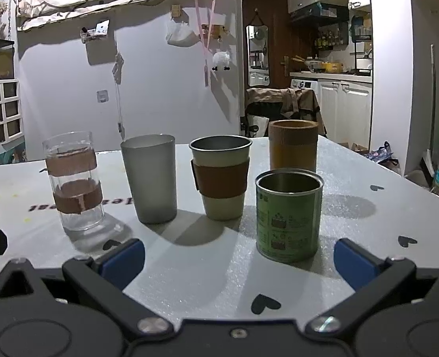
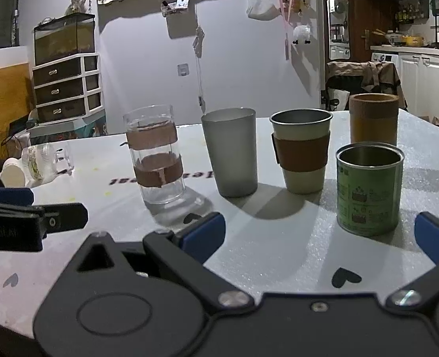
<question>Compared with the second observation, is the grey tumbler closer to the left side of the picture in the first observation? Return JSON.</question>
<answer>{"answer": "yes"}</answer>
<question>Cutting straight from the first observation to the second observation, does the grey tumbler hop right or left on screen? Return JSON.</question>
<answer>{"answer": "right"}</answer>
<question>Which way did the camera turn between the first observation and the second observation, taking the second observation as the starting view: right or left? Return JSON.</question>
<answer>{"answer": "right"}</answer>
